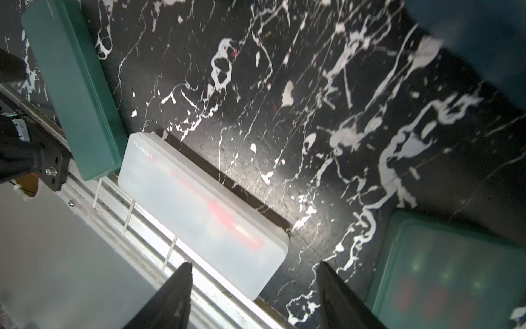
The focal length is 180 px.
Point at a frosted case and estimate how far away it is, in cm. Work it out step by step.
Position in the image: (238, 241)
Opposite edges: (124, 157), (275, 271)
Span in the image = sqrt((275 - 124)^2 + (271 - 157)^2) = 189 px
Actual span: about 19.0 cm
Distance from the camera = focal length * actual span / span in the image = 180 * 19.0 / 189 = 18.1 cm
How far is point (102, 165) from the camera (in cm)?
21.2
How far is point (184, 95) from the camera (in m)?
0.194
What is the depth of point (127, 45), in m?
0.206
